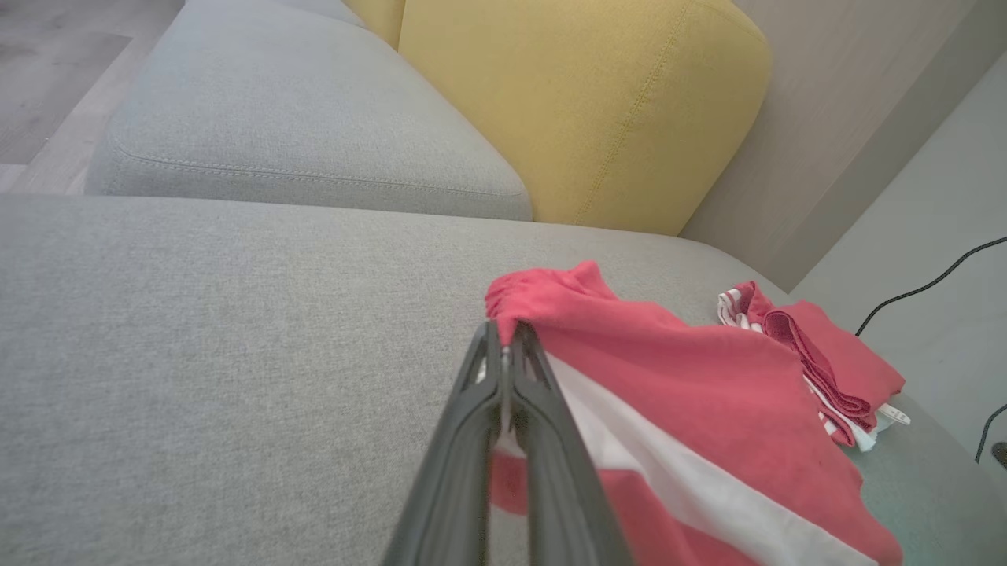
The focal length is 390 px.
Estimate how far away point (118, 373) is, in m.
0.159
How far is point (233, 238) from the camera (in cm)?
25.5
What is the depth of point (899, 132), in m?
0.575
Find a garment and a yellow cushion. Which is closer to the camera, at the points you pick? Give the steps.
Garment: pixel (854, 382), depth ≈ 31.7 cm
Yellow cushion: pixel (610, 89), depth ≈ 54.8 cm
Compare the depths: 31.7 < 54.8
Closer: garment
